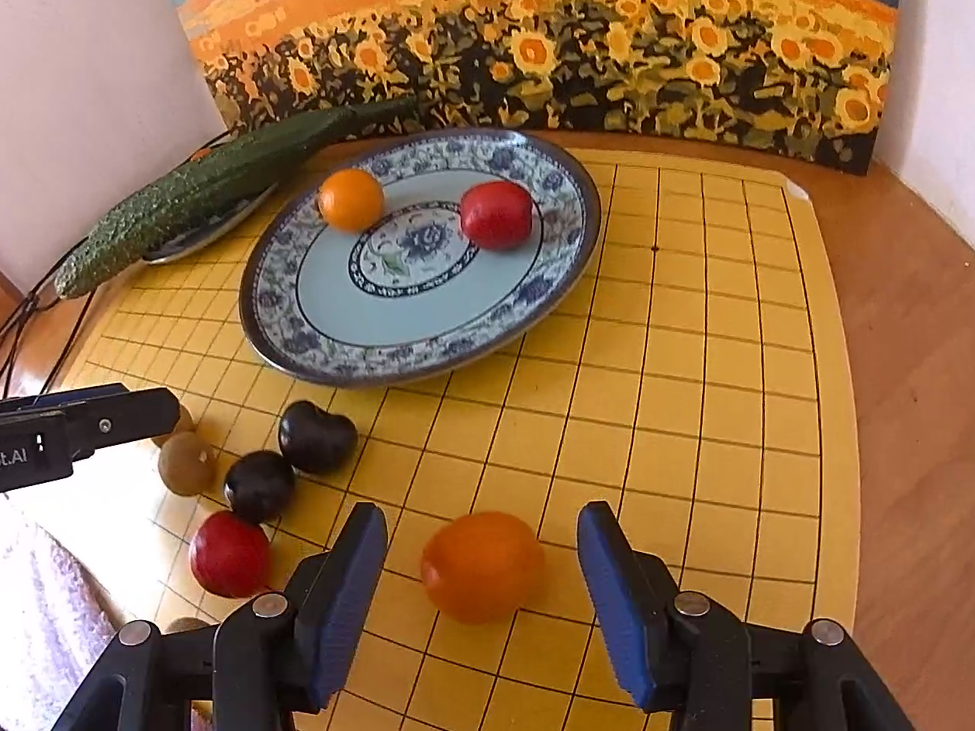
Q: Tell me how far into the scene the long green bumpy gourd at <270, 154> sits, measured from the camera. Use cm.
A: 24.4 cm
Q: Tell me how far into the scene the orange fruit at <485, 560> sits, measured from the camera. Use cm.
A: 11.9 cm
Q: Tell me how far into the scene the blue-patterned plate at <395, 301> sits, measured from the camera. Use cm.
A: 20.3 cm
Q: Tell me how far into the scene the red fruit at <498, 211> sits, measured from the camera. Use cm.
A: 18.6 cm
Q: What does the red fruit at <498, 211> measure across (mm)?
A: 30 mm
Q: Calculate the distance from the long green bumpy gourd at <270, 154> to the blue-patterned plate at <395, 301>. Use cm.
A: 14.5 cm
